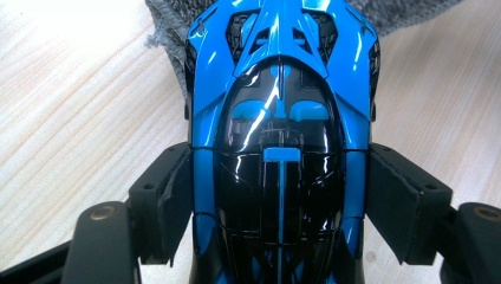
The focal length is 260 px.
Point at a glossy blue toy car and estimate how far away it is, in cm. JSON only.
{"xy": [282, 66], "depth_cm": 7.9}
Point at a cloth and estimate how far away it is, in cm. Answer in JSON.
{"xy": [391, 14], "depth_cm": 11.5}
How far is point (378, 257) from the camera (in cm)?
15.6
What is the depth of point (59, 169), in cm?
16.2
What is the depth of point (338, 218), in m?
0.078
